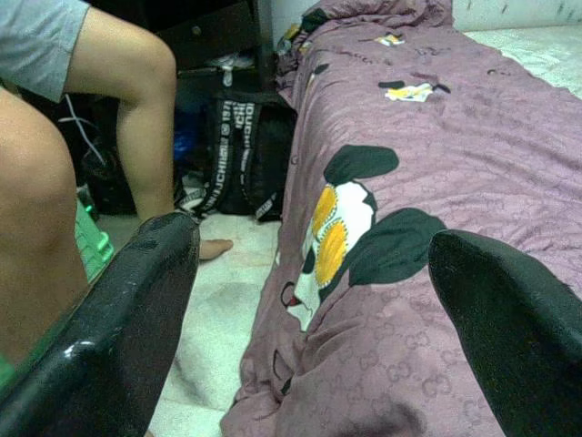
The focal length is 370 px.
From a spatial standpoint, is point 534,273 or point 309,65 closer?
point 534,273

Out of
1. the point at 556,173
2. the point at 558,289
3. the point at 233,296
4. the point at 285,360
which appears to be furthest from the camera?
the point at 233,296

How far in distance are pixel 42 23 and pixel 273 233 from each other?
673mm

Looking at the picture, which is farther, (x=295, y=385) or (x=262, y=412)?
(x=262, y=412)

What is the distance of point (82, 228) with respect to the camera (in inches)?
29.94

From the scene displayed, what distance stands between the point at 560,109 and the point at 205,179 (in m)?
0.911

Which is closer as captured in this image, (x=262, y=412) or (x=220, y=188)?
(x=262, y=412)

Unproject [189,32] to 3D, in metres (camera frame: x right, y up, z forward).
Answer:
(-0.275, 0.488, 0.972)

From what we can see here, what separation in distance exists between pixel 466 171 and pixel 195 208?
2.805 feet

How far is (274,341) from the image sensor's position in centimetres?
54.1

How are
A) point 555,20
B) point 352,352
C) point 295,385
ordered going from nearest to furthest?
1. point 352,352
2. point 295,385
3. point 555,20

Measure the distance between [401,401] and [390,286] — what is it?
100mm

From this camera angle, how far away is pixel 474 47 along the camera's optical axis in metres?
0.928

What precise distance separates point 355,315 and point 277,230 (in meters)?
0.758

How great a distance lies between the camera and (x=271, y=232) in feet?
3.449

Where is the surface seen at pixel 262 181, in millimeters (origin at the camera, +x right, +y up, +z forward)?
(-91, 102, 1060)

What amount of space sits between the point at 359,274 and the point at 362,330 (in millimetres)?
68

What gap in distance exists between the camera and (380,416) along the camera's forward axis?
0.747ft

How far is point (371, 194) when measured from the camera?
1.372ft

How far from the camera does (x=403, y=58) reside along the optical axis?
0.887m

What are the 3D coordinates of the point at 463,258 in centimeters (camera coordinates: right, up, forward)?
(4.0, -1.0, 8.8)

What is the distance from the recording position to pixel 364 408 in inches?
9.35

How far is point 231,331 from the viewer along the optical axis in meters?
0.805
